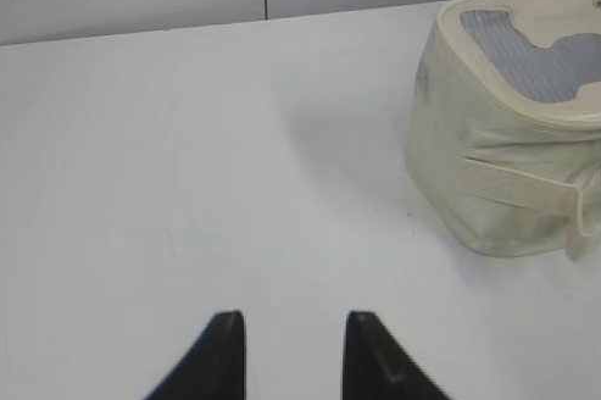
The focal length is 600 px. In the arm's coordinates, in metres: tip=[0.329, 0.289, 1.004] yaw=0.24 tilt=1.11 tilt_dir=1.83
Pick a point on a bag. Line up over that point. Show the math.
Bag: at (499, 198)
Where the gripper would land: below the picture
Offset right in the picture ≈ 0.142 m
Offset up in the picture ≈ 0.232 m
Picture right, in the arm's axes = (cos(yaw), sin(yaw)) = (cos(0.24), sin(0.24)) = (0.971, 0.238)
Picture up, in the arm's axes = (-sin(yaw), cos(yaw)) = (-0.238, 0.971)
Move = offset right × picture right + offset up × picture up = 0.142 × (0.971, 0.238) + 0.232 × (-0.238, 0.971) = (0.083, 0.259) m
New position = tip + move = (0.329, 0.289) + (0.083, 0.259) = (0.412, 0.548) m
Distance to move = √(0.083² + 0.259²) = 0.272 m
Lined up already (within 0.02 m)? 0.272 ≥ 0.02, so no
